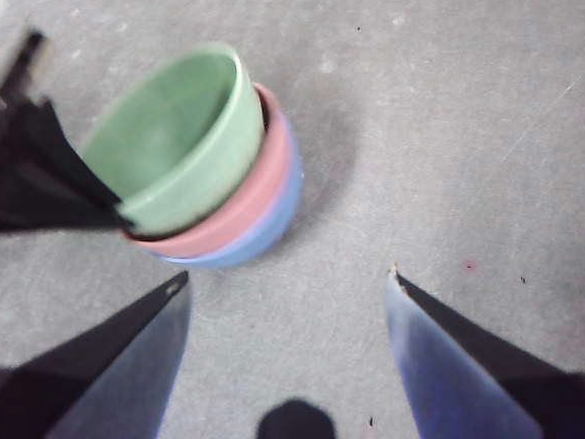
forward reach from the jaw tips to the green bowl at (173, 147) (cm)	24
distance from fingertips to the blue bowl at (266, 231) (cm)	17
the green bowl at (173, 147) lateral displacement relative to the gripper (cm; positive means right)	-9
